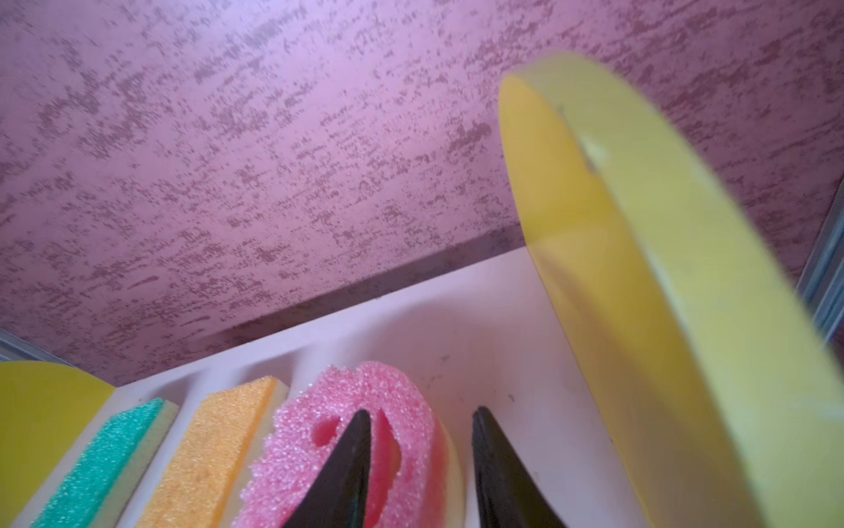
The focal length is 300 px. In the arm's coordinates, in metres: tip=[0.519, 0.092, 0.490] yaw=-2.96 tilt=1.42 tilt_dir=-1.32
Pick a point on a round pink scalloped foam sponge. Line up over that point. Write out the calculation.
Round pink scalloped foam sponge: at (409, 471)
Spot straight below the gripper: (481, 500)
Gap right in the picture ≈ -0.018 m
Gap up in the picture ≈ 0.001 m
Picture right, in the arm's axes = (cos(yaw), sin(yaw)) = (cos(-2.96), sin(-2.96)) = (-0.984, -0.181)
Picture up, in the arm's axes = (-sin(yaw), cos(yaw)) = (0.181, -0.984)
Move = gap right × picture right + gap up × picture up = -0.018 × (-0.984, -0.181) + 0.001 × (0.181, -0.984) = (0.018, 0.002) m
Goal = tip + move = (0.519, 0.092) + (0.018, 0.002) = (0.537, 0.094) m
Distance to move = √(0.018² + 0.002²) = 0.018 m
Lined up already (within 0.02 m)? 0.018 < 0.02, so yes
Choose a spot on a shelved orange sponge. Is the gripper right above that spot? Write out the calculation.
Shelved orange sponge: at (194, 499)
Spot straight below the gripper: (481, 500)
Gap right in the picture ≈ -0.164 m
Gap up in the picture ≈ 0.016 m
Picture right, in the arm's axes = (cos(yaw), sin(yaw)) = (cos(-2.96), sin(-2.96)) = (-0.984, -0.181)
Picture up, in the arm's axes = (-sin(yaw), cos(yaw)) = (0.181, -0.984)
Move = gap right × picture right + gap up × picture up = -0.164 × (-0.984, -0.181) + 0.016 × (0.181, -0.984) = (0.164, 0.014) m
Goal = tip + move = (0.519, 0.092) + (0.164, 0.014) = (0.683, 0.106) m
Distance to move = √(0.164² + 0.014²) = 0.165 m
Lined up (within 0.02 m)? 0.165 ≥ 0.02, so no
